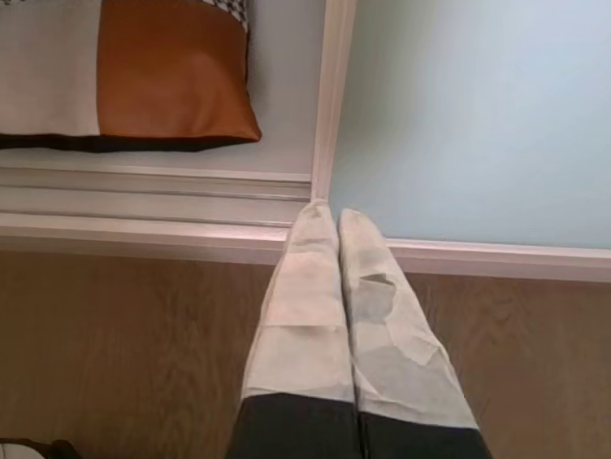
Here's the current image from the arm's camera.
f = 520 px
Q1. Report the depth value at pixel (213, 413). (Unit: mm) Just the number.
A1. 695

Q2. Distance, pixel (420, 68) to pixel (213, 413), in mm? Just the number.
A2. 510

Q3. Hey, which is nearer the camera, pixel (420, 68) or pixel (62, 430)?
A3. pixel (420, 68)

